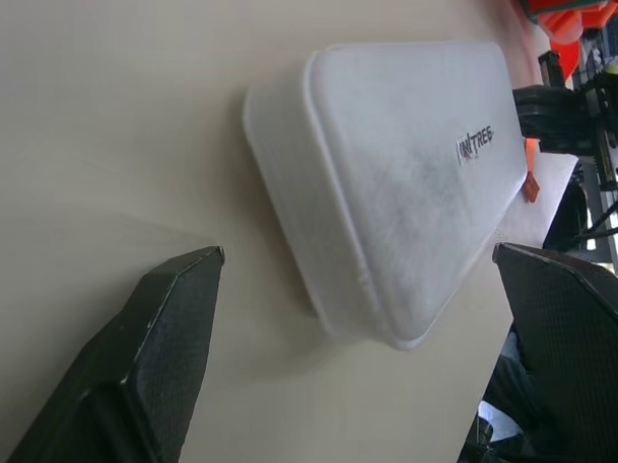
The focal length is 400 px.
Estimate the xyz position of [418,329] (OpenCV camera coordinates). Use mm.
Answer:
(28, 25, 101)

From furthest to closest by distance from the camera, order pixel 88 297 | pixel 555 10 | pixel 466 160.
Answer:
pixel 555 10
pixel 466 160
pixel 88 297

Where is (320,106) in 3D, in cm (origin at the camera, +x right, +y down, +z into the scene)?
(0.2, -2.7, 8.7)

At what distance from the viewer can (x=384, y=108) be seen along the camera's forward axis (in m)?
0.10

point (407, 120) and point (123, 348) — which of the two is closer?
point (123, 348)

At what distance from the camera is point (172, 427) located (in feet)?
0.22

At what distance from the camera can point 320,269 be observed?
0.10 metres

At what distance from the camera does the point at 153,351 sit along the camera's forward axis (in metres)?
0.06

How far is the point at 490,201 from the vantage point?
0.16m

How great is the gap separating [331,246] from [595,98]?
27.3 centimetres

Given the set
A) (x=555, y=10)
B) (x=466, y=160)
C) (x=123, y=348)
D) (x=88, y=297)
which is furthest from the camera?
(x=555, y=10)

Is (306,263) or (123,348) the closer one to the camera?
(123,348)

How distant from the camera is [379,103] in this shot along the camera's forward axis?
0.10 m

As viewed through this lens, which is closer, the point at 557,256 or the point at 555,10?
the point at 557,256

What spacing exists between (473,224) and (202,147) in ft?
0.31

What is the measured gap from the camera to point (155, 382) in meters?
0.06

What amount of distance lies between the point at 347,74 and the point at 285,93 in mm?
16

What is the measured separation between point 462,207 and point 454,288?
2.9 cm

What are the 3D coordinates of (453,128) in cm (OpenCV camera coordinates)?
(5.0, -3.6, 13.8)

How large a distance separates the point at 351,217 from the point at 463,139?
76 millimetres

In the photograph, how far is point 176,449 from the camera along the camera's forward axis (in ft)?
0.22

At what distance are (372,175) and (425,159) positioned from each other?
30 mm

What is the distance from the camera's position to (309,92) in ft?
0.29
